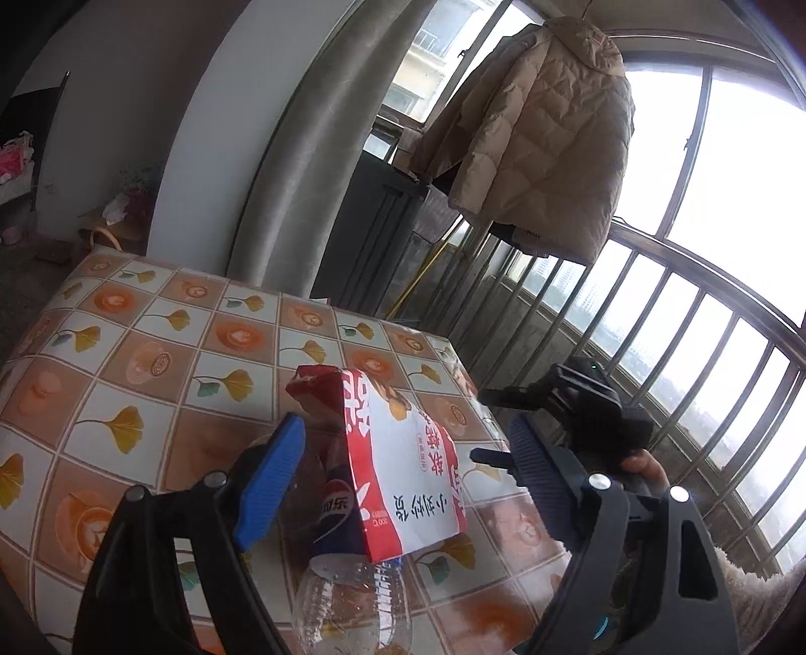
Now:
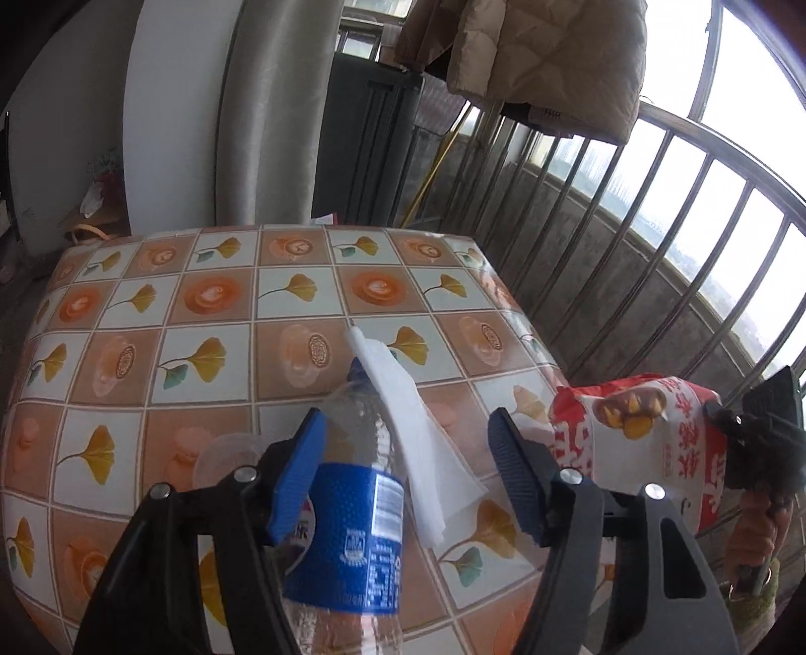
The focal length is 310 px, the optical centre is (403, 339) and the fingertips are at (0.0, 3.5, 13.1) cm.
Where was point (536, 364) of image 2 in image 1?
[492, 439]
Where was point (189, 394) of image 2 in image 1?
[220, 406]
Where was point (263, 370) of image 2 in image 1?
[283, 404]
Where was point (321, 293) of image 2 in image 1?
[329, 359]
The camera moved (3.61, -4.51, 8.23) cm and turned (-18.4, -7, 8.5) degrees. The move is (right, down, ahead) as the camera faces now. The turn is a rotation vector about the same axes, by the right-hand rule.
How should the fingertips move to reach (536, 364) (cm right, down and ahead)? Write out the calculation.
Same point in image 1: (492, 439)
Lens distortion: too large to triangulate
Estimated depth ≈ 33.9 cm
Right of the camera ≈ 15.5 cm
Down from the camera ≈ 2.9 cm
From the fingertips = (right, down, depth) - fingertips = (15.5, 2.9, 33.9) - (0.0, 3.5, 13.1) = (15.5, -0.6, 20.8) cm
Is that point where the fingertips would close? no
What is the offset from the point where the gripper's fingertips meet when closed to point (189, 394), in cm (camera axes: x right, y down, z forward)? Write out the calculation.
Same point in image 1: (220, 406)
Lens distortion: too large to triangulate
Estimated depth ≈ 20.7 cm
Right of the camera ≈ -17.6 cm
Down from the camera ≈ 4.5 cm
From the fingertips = (right, down, depth) - fingertips = (-17.6, 4.5, 20.7) - (0.0, 3.5, 13.1) = (-17.6, 1.0, 7.6) cm
Is that point where the fingertips would close? no
